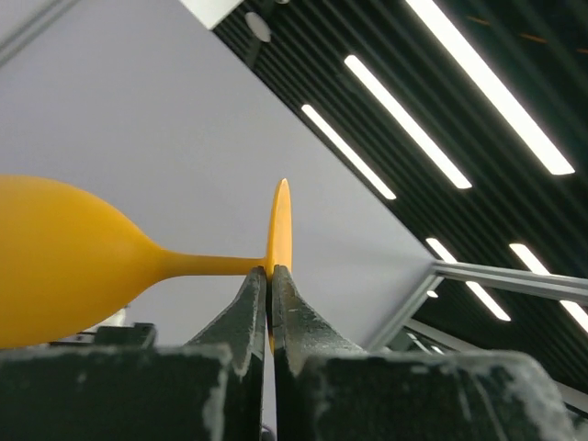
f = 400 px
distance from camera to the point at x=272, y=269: 13.1 centimeters
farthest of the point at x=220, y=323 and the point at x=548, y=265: the point at x=548, y=265
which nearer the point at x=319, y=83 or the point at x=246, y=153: the point at x=246, y=153
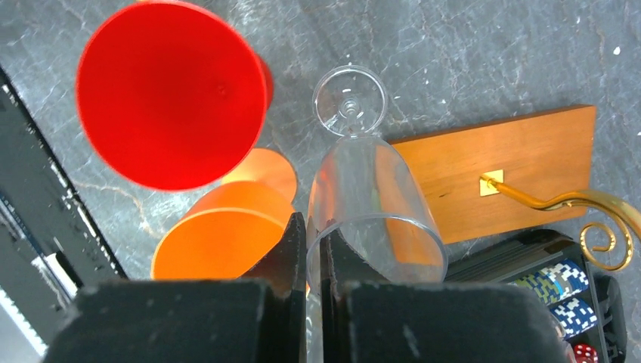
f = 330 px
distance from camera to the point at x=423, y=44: 30.3 centimeters
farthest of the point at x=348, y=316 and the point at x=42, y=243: the point at x=42, y=243
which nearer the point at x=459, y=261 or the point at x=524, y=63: the point at x=524, y=63
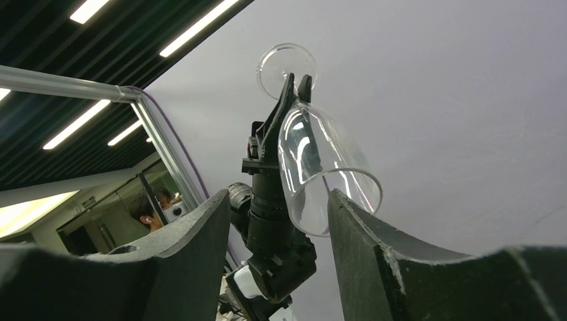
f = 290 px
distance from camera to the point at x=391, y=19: 64.3 centimeters
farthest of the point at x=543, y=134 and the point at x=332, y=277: the point at x=332, y=277
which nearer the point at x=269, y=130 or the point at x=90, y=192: the point at x=269, y=130
